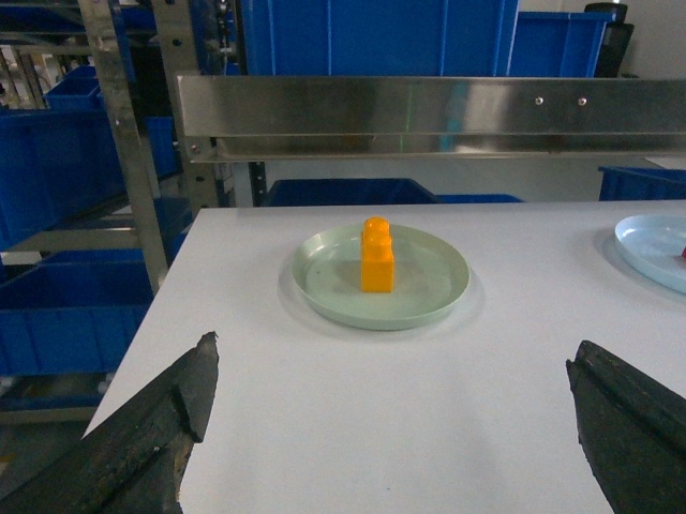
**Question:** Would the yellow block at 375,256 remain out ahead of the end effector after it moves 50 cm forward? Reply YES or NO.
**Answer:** NO

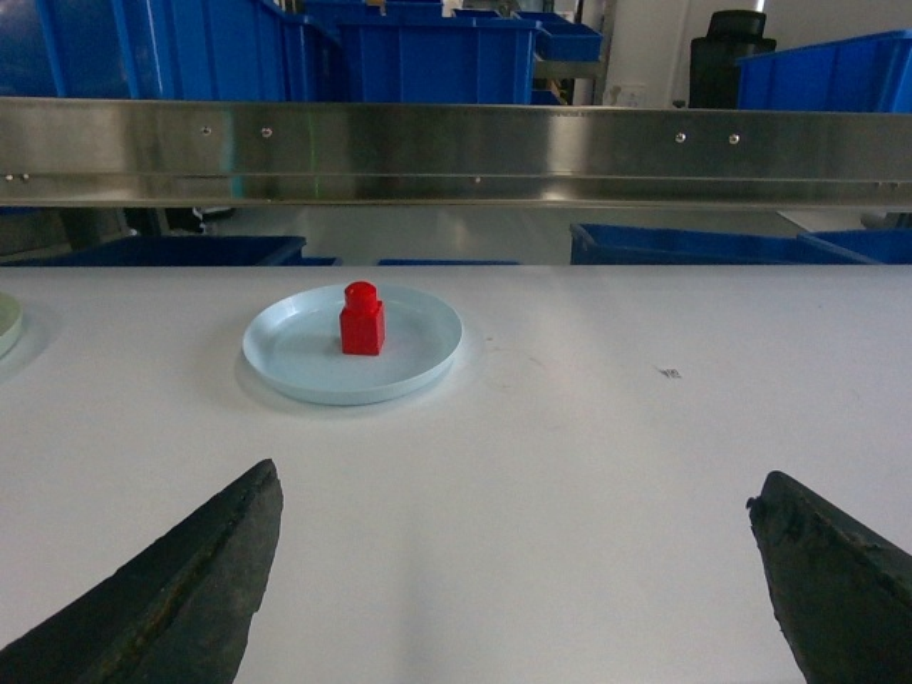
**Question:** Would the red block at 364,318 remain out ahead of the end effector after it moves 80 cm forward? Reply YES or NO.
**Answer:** NO

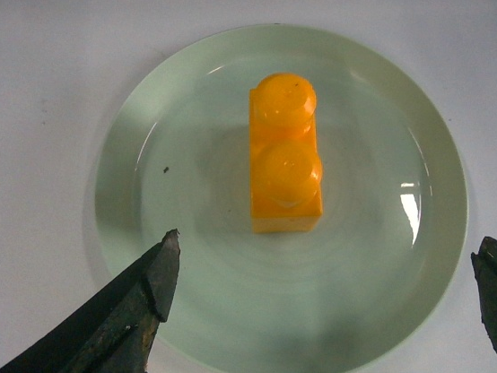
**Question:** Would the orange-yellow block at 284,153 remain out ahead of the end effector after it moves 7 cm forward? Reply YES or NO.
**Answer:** NO

